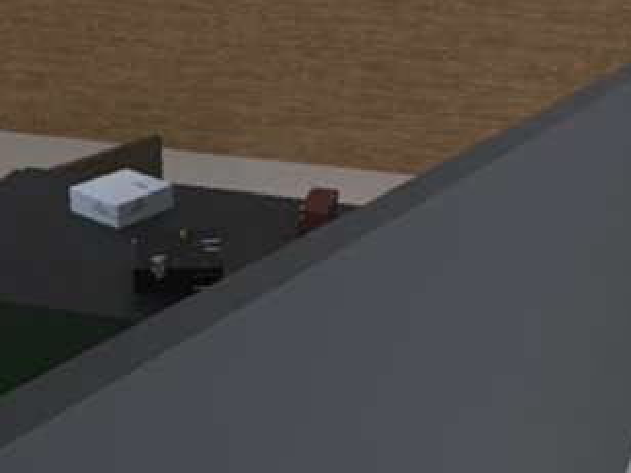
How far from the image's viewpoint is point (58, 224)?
917 mm

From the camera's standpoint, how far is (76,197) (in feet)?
3.075

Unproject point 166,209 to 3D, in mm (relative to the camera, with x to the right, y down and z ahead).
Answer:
(-169, -30, 970)

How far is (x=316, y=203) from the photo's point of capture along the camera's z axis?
914mm

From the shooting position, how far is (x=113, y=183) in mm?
960

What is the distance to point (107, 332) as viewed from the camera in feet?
2.462

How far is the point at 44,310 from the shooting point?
0.752 metres

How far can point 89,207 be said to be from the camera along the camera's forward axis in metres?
0.930

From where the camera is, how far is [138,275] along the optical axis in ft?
2.545

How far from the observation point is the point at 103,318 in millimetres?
745
